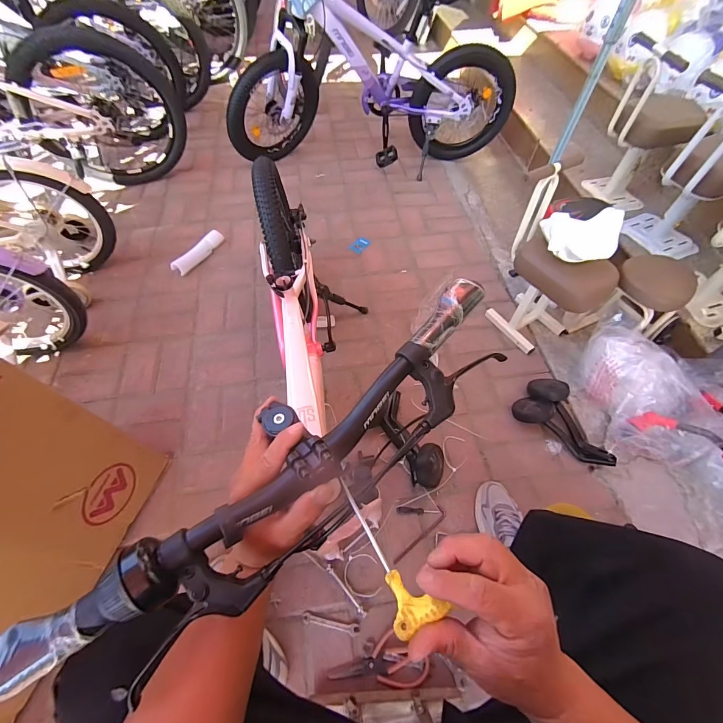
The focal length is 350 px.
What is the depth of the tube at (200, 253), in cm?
126.5
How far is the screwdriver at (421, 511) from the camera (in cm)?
86.9
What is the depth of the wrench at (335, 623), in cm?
74.6
